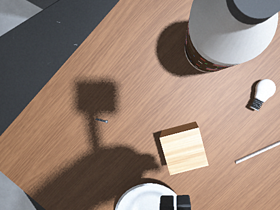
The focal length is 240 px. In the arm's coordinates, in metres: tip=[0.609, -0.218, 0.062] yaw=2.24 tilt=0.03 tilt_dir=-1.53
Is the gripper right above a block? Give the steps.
Block: at (183, 148)
Spot straight below the gripper: (176, 156)
Gap right in the image ~ 0.009 m
Gap up in the image ~ 0.010 m
Image right, in the arm's axes = (cos(yaw), sin(yaw)) = (cos(2.24), sin(2.24)) = (-0.620, 0.784)
Image up, in the arm's axes = (-sin(yaw), cos(yaw)) = (-0.784, -0.620)
Move = gap right * image right + gap up * image up = 0.009 * (-0.620, 0.784) + 0.010 * (-0.784, -0.620) = (-0.013, 0.001) m
Target = tip + move = (0.609, -0.218) + (-0.013, 0.001) = (0.596, -0.217) m
Distance to move = sqrt((-0.013)**2 + 0.001**2) = 0.013 m
Lined up (within 0.02 m)? 0.013 < 0.02, so yes
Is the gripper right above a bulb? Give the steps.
Bulb: at (262, 93)
Spot straight below the gripper: (176, 156)
Gap right in the image ~ 0.108 m
Gap up in the image ~ 0.071 m
Image right, in the arm's axes = (cos(yaw), sin(yaw)) = (cos(2.24), sin(2.24)) = (-0.620, 0.784)
Image up, in the arm's axes = (-sin(yaw), cos(yaw)) = (-0.784, -0.620)
Move = gap right * image right + gap up * image up = 0.108 * (-0.620, 0.784) + 0.071 * (-0.784, -0.620) = (-0.123, 0.041) m
Target = tip + move = (0.609, -0.218) + (-0.123, 0.041) = (0.486, -0.177) m
Distance to move = sqrt((-0.123)**2 + 0.041**2) = 0.130 m
Lined up (within 0.02 m)? 0.130 >= 0.02, so no
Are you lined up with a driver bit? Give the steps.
Driver bit: at (258, 152)
Spot straight below the gripper: (176, 156)
Gap right in the image ~ 0.112 m
Gap up in the image ~ -0.010 m
Image right, in the arm's axes = (cos(yaw), sin(yaw)) = (cos(2.24), sin(2.24)) = (-0.620, 0.784)
Image up, in the arm's axes = (-sin(yaw), cos(yaw)) = (-0.784, -0.620)
Move = gap right * image right + gap up * image up = 0.112 * (-0.620, 0.784) + (-0.010) * (-0.784, -0.620) = (-0.062, 0.094) m
Target = tip + move = (0.609, -0.218) + (-0.062, 0.094) = (0.547, -0.124) m
Distance to move = sqrt((-0.062)**2 + 0.094**2) = 0.113 m
Lined up (within 0.02 m)? 0.113 >= 0.02, so no
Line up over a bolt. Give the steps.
Bolt: at (101, 120)
Spot straight below the gripper: (176, 156)
Gap right in the image ~ -0.098 m
Gap up in the image ~ 0.038 m
Image right, in the arm's axes = (cos(yaw), sin(yaw)) = (cos(2.24), sin(2.24)) = (-0.620, 0.784)
Image up, in the arm's axes = (-sin(yaw), cos(yaw)) = (-0.784, -0.620)
Move = gap right * image right + gap up * image up = -0.098 * (-0.620, 0.784) + 0.038 * (-0.784, -0.620) = (0.031, -0.100) m
Target = tip + move = (0.609, -0.218) + (0.031, -0.100) = (0.640, -0.318) m
Distance to move = sqrt(0.031**2 + (-0.100)**2) = 0.105 m
Lined up to begin with (within 0.02 m)? 0.105 >= 0.02, so no
